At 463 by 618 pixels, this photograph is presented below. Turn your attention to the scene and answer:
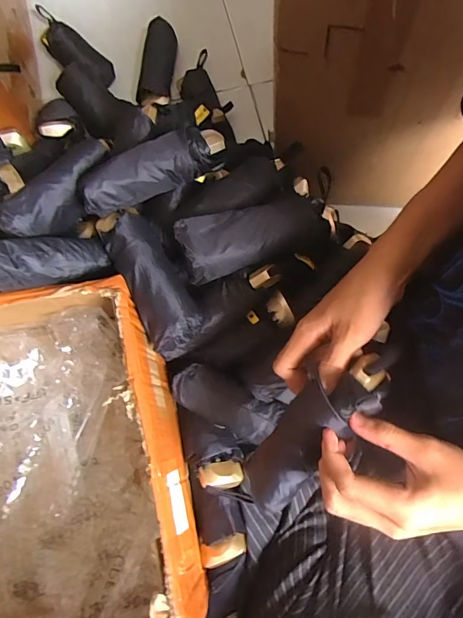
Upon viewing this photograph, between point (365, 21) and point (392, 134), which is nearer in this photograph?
point (365, 21)

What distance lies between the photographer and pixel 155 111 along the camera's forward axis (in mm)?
531

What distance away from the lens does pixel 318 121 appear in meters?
0.508

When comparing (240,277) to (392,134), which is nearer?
(240,277)

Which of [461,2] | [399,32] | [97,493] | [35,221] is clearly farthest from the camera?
[97,493]

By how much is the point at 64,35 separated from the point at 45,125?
25.6cm

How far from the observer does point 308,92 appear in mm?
471

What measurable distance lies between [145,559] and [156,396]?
0.755 ft

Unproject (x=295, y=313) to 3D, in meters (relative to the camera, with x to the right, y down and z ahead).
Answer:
(0.078, 0.006, 0.474)

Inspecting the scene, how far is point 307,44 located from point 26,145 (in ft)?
1.317

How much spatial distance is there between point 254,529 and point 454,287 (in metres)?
0.353

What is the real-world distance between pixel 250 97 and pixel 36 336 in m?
0.564

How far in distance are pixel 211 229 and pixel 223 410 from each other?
21.0 cm

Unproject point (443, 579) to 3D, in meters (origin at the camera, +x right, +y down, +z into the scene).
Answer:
(0.216, 0.276, 0.368)

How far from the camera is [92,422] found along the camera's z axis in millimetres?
556

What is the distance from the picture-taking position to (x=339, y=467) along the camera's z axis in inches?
10.50

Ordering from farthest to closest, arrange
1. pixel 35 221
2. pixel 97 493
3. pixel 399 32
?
pixel 97 493 → pixel 35 221 → pixel 399 32

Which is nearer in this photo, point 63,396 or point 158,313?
point 158,313

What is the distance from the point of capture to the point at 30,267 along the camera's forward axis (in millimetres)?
428

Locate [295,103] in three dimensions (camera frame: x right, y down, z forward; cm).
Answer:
(7.9, -24.8, 48.8)

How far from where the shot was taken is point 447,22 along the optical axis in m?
0.366

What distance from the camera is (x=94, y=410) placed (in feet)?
1.837

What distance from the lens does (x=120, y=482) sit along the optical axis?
1.709ft
